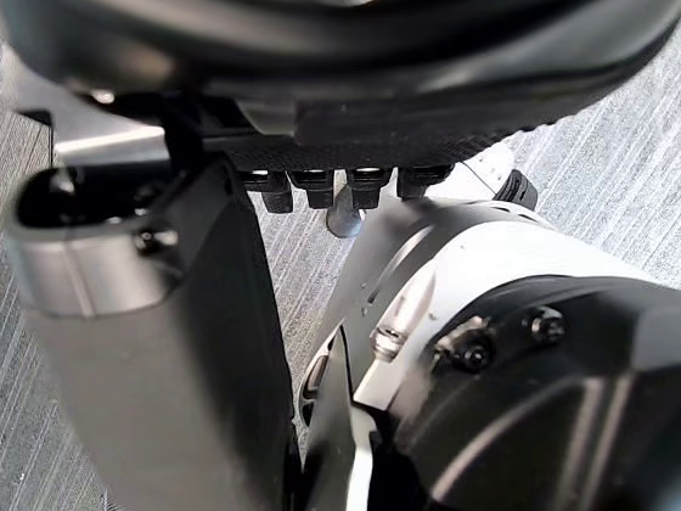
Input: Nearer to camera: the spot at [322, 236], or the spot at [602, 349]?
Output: The spot at [602, 349].
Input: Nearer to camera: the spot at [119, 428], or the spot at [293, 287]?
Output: The spot at [119, 428].
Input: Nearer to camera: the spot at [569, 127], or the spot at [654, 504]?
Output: The spot at [654, 504].
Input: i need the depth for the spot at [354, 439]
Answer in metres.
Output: ~0.083 m.
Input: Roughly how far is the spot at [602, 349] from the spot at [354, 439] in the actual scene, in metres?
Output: ~0.057 m.
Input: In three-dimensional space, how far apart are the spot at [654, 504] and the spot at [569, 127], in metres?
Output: ~0.610 m.
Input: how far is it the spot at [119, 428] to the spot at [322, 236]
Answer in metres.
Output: ~0.541 m.
